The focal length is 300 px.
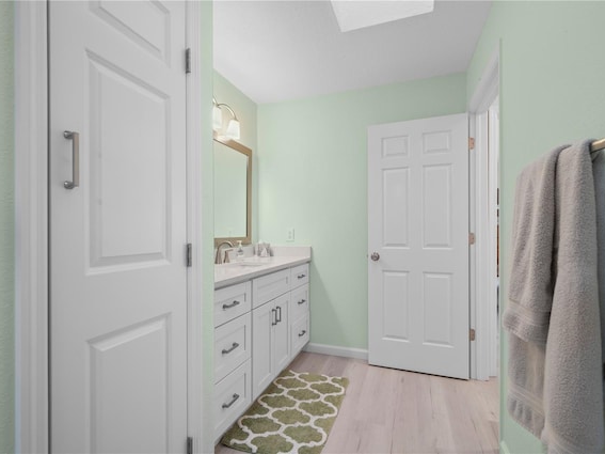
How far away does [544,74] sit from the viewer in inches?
40.4

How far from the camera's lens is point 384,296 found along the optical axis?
2472 millimetres

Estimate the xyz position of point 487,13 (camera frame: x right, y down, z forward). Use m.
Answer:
(1.08, -1.24, 1.71)

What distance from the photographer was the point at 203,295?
4.26 feet

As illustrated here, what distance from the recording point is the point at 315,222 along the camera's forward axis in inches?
111

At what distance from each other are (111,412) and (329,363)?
1904mm

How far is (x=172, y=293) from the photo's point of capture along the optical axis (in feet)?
3.76

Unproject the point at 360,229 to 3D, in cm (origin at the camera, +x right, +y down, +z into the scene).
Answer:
(52, 2, 267)

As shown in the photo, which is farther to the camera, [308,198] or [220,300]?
[308,198]

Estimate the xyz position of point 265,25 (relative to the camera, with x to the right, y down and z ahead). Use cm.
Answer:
(-23, -123, 183)

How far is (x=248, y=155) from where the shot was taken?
2.83 metres

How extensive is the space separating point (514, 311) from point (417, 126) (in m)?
1.90

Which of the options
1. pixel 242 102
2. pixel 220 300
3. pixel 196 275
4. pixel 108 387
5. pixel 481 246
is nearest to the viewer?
pixel 108 387

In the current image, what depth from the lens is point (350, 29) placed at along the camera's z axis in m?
1.86

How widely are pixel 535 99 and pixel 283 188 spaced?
83.6 inches

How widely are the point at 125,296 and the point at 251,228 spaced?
1931 mm

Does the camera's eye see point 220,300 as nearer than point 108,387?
No

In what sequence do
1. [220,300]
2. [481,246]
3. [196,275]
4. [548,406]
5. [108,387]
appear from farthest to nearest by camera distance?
[481,246], [220,300], [196,275], [108,387], [548,406]

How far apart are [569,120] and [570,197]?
0.42 m

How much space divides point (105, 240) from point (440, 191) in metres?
2.19

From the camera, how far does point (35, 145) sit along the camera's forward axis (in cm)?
73

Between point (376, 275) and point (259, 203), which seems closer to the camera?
point (376, 275)

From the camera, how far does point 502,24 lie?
1464 millimetres
